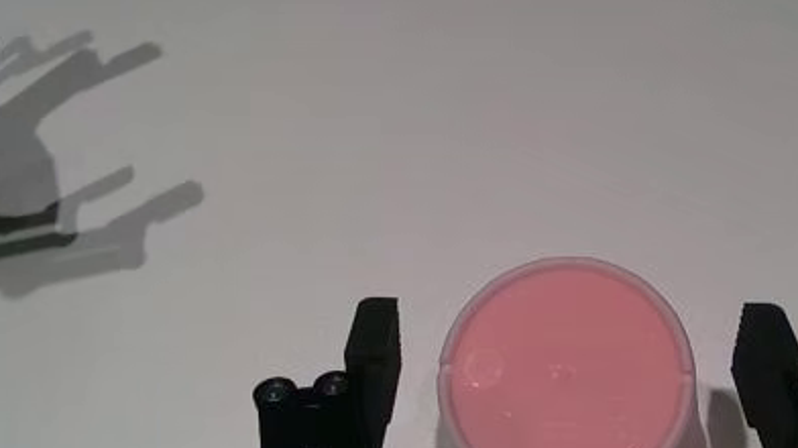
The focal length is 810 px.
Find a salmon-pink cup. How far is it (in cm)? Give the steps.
Pixel: (566, 373)
Endpoints: (440, 369), (693, 374)
Span in the image = sqrt((693 - 440)**2 + (374 - 369)**2) = 253 px
Physical span ~ 5.1 cm
Depth = focal length * physical span / span in the image = 810 * 5.1 / 253 = 16.3 cm
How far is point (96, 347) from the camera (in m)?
0.27
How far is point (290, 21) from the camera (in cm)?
33.4
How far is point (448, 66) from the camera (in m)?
0.31
